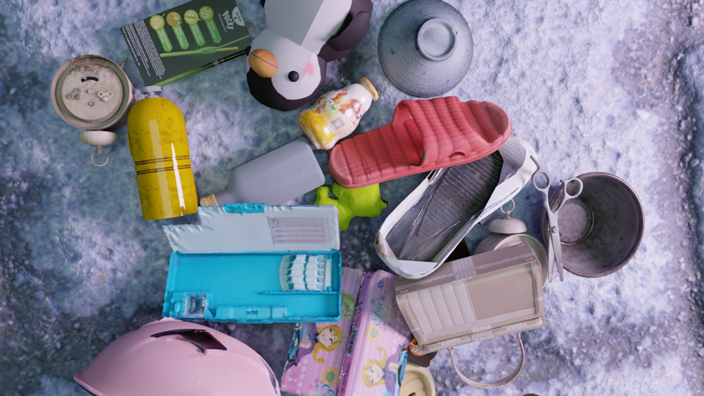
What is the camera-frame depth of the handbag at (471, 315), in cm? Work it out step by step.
Edge pixels: (396, 302), (544, 302)
Physical size parallel to the image plane ≈ 19.4 cm
Size in pixels = 544 - 396 = 148 px
Focal length ≈ 500 px
Distance = focal length * physical size / size in pixels = 500 * 19.4 / 148 = 65.5 cm
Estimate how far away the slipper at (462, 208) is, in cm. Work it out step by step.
Edge pixels: (386, 264), (522, 138)
Physical size parallel to the image plane ≈ 25.2 cm
Size in pixels = sqrt((522 - 386)^2 + (264 - 138)^2) = 185 px
Distance = focal length * physical size / size in pixels = 500 * 25.2 / 185 = 68.1 cm
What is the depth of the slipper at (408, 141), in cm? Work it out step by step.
Edge pixels: (328, 162), (510, 119)
Physical size parallel to the image plane ≈ 24.6 cm
Size in pixels = sqrt((510 - 328)^2 + (162 - 119)^2) = 187 px
Distance = focal length * physical size / size in pixels = 500 * 24.6 / 187 = 65.8 cm
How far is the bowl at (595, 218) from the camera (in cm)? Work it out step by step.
Edge pixels: (600, 172), (600, 276)
Physical size parallel to the image plane ≈ 14.9 cm
Size in pixels = 276 - 172 = 104 px
Distance = focal length * physical size / size in pixels = 500 * 14.9 / 104 = 71.6 cm
